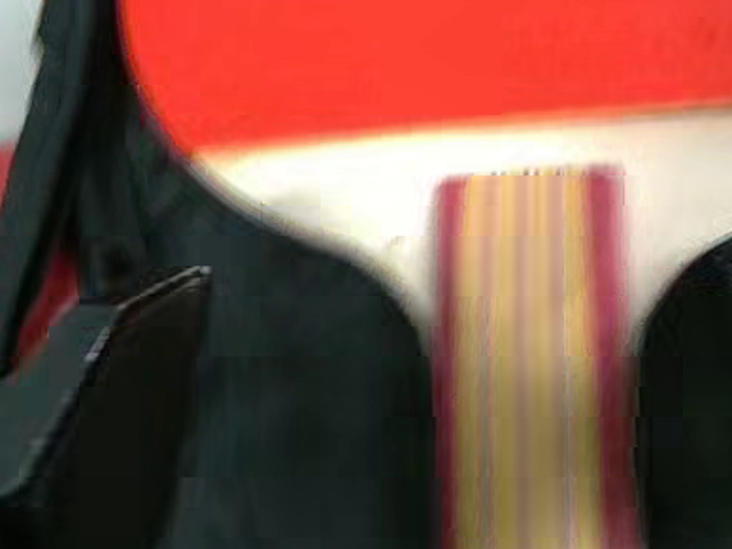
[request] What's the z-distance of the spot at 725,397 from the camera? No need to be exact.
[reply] 10 centimetres.
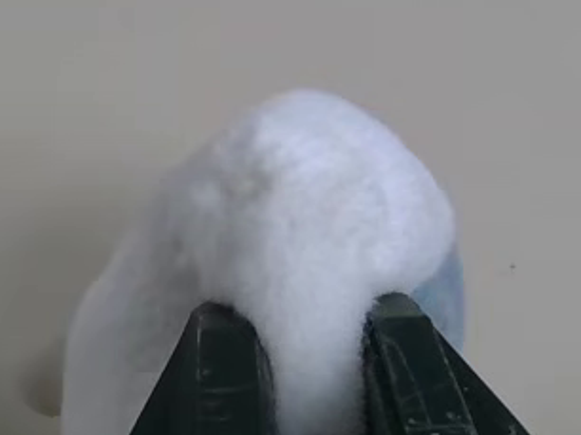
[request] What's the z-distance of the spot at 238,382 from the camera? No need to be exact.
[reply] 7 centimetres.
